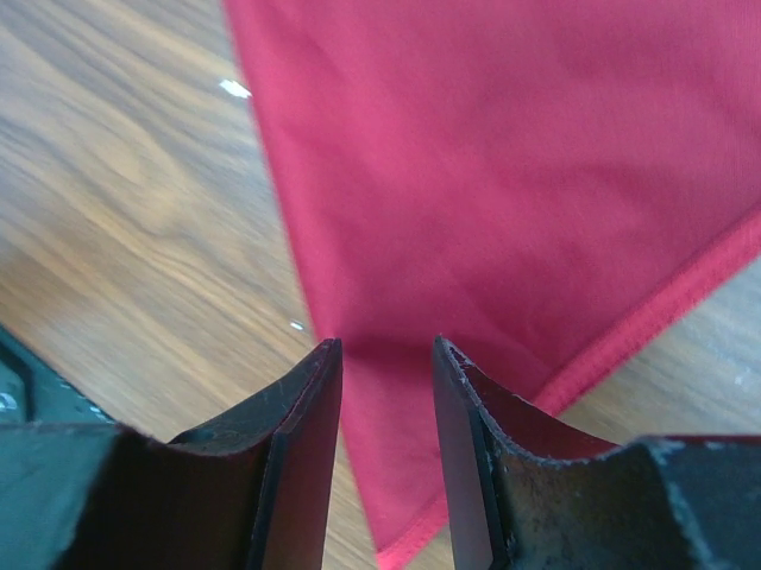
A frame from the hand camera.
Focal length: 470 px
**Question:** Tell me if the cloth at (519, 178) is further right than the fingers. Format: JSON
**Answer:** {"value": true}

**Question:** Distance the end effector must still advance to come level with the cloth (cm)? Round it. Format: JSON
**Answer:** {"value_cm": 2}

